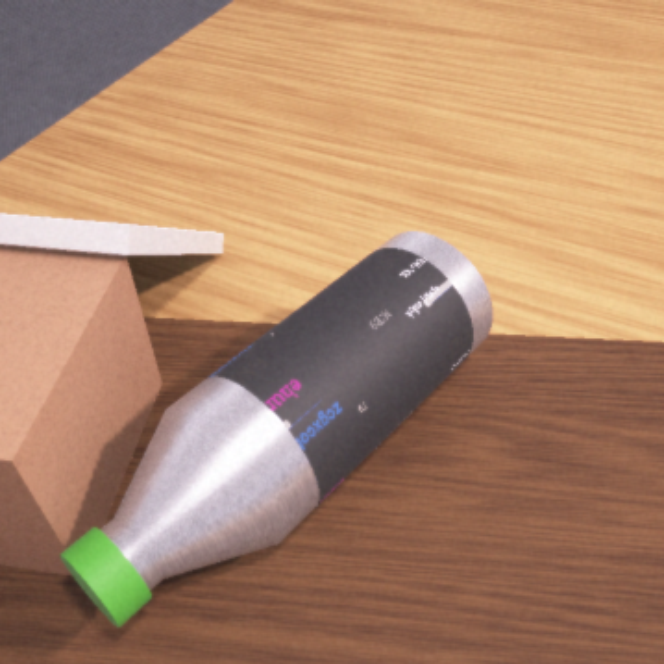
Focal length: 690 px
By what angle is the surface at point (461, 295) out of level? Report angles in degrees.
45 deg
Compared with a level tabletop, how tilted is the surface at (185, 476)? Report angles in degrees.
28 deg
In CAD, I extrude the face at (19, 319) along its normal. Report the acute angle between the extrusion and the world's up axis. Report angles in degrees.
0 deg
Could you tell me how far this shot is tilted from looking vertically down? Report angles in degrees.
44 deg
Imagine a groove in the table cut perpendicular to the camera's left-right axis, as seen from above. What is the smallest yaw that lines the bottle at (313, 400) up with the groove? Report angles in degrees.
42 deg
